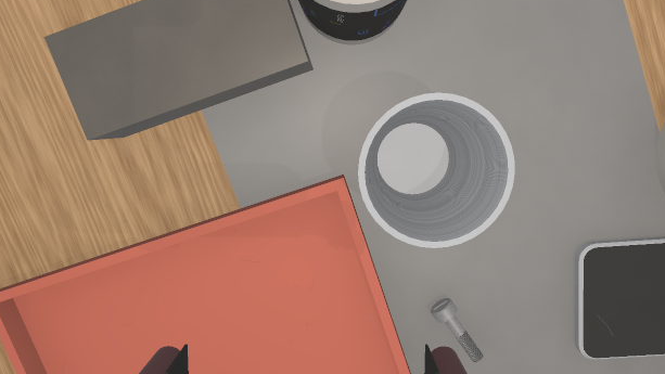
real distance the block at pixel (175, 57) to the bolt at pixel (457, 329) ... 225 mm
lens-to-block at pixel (175, 57) distance ... 238 mm
point-to-point distance the point at (324, 322)–the cup at pixel (436, 170) ... 119 mm
the bolt at pixel (457, 329) depth (from camera) ... 285 mm
the cup at pixel (436, 170) range from camera ... 279 mm
depth of the point at (634, 265) ... 279 mm
3D dist the point at (634, 265) to the point at (641, 357) ... 66 mm
more distant: the point at (592, 305) or the point at (337, 29) ... The point at (592, 305)
